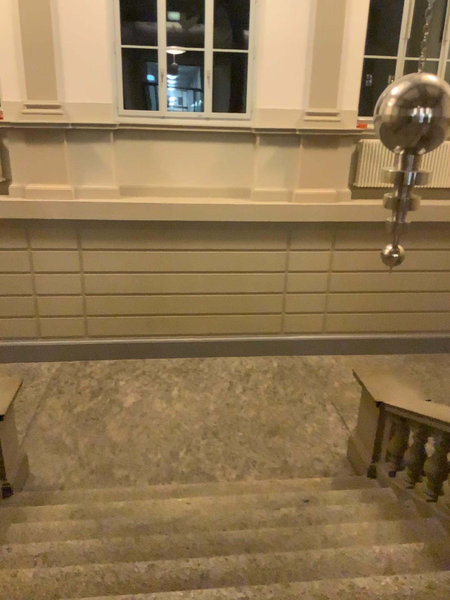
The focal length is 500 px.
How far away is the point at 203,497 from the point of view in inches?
155

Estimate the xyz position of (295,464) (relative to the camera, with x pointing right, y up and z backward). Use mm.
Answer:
(685, -1640, -4762)

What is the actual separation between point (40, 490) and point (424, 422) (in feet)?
10.3

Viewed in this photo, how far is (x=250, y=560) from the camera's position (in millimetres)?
2885

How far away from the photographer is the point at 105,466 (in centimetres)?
470

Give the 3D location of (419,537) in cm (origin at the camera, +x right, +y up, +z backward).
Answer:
(126, -157, -319)

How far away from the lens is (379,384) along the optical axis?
14.3 feet

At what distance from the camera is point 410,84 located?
11.7ft

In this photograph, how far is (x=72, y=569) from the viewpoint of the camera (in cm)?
283

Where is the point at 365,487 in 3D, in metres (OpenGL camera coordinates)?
(1.18, -1.61, -4.12)

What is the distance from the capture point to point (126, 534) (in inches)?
129

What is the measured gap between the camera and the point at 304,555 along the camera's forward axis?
9.53 feet

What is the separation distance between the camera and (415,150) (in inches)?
149

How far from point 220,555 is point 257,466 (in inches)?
69.6
